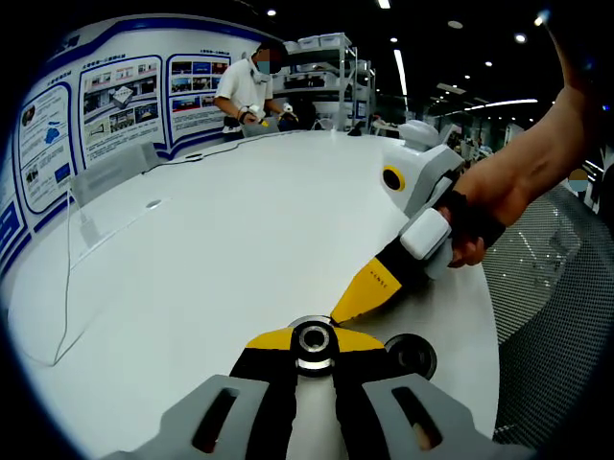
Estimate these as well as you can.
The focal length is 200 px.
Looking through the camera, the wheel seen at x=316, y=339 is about 0.12 metres away.
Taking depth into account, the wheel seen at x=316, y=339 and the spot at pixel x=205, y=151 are 1.05 metres apart.
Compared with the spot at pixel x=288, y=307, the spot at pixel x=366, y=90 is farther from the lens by 2.56 metres.
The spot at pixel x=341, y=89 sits 1.79 metres from the camera.
